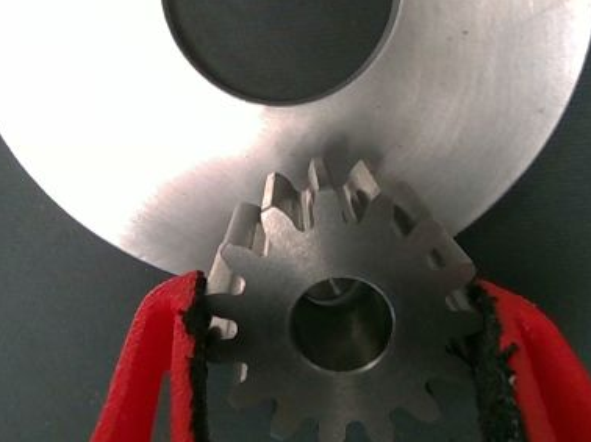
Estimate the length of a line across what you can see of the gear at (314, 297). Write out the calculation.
True size ≈ 3.8 cm
Edge pixels: (229, 228), (427, 388)
Size in pixels = sqrt((427 - 229)^2 + (388 - 228)^2) = 255 px
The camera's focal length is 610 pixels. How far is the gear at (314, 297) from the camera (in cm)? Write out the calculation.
Distance = focal length * true size / size in pixels = 610 * 3.8 / 255 = 9.1 cm
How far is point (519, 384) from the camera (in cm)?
7.5
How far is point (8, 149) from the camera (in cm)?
13.7
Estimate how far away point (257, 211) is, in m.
0.110
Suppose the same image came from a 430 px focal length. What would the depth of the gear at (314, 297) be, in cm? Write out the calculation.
Distance = focal length * true size / size in pixels = 430 * 3.8 / 255 = 6.4 cm
